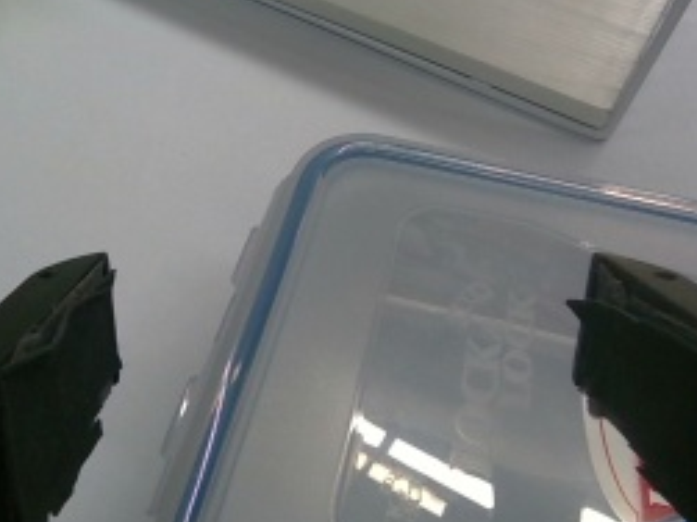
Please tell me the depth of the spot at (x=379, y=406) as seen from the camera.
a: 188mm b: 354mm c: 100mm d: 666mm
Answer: a
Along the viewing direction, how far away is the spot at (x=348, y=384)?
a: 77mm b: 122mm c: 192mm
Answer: c
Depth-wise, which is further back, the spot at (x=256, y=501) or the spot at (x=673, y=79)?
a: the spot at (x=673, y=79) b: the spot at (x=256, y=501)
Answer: a
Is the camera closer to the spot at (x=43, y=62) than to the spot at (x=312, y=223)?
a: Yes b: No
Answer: b
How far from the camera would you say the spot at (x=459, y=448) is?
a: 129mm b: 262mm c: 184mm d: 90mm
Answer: c
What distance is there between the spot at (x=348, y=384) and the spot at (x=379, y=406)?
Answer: 12mm.
